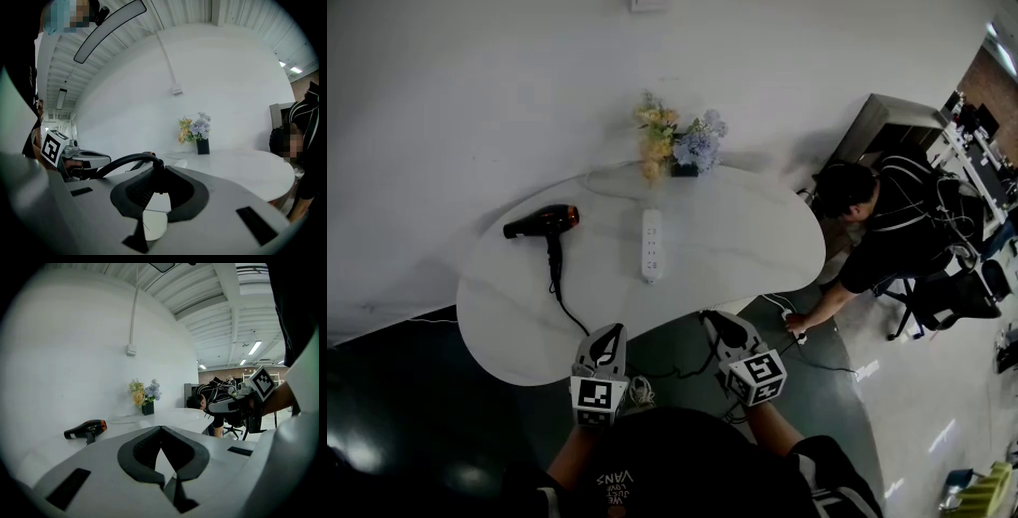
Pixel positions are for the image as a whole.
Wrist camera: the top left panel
Q1. From this vantage point, how far off is the spot at (129, 83)? A rough figure will do.
A1. The spot at (129, 83) sits 882 mm from the camera.

Q2. Checking: how far is the spot at (217, 101) from my camera right now? A rough figure will do.
A2. The spot at (217, 101) has a depth from the camera of 559 mm.

Q3. camera to the spot at (180, 103) distance pls
A rough figure will do.
A3. Judging by eye, the spot at (180, 103) is 675 mm from the camera.

Q4. In terms of distance from the camera, does the spot at (146, 114) exceed the spot at (105, 108)? Answer yes or no.
A4. no

